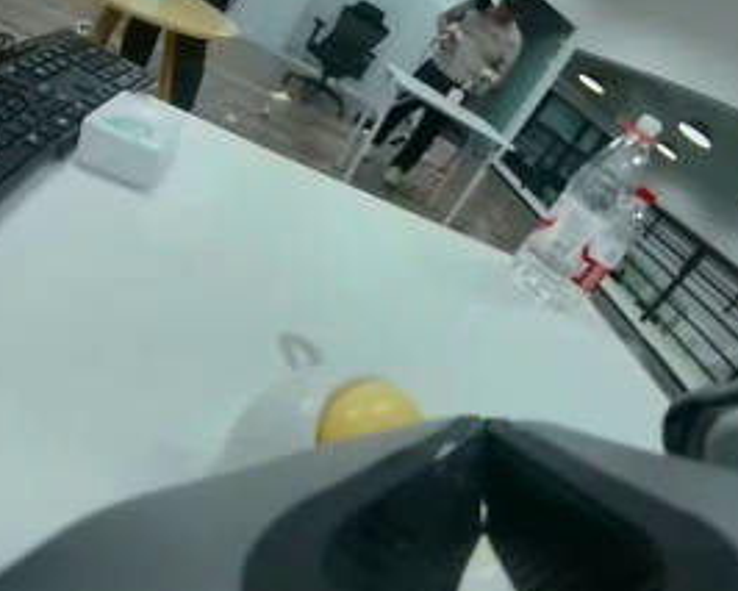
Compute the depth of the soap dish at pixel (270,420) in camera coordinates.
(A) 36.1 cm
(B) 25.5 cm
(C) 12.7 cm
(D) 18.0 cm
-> (D)
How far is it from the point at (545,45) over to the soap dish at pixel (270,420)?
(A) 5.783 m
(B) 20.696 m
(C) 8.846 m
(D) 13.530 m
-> (A)
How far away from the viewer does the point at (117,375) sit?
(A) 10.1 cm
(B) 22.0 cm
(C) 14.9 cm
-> (B)
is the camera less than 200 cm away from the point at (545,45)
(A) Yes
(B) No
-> (B)
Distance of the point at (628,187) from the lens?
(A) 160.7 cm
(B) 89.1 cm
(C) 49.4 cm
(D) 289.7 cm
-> (C)
